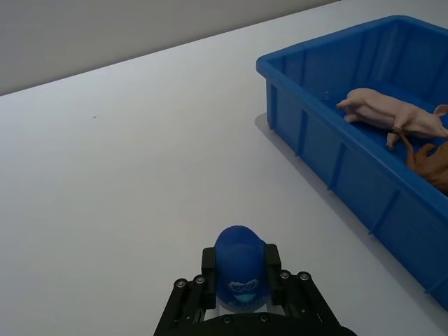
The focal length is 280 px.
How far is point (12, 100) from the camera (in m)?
0.349
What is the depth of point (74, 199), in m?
0.234
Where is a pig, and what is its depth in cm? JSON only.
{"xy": [388, 111], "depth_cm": 24.6}
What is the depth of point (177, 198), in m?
0.232
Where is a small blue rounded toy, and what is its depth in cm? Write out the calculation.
Position in the image: (239, 269)
Endpoints: (216, 270), (267, 268)
Span in the image = √((267 − 216)² + (270 − 268)²) = 51 px
Physical span ≈ 2.9 cm
Depth = focal length × physical span / span in the image = 280 × 2.9 / 51 = 15.9 cm
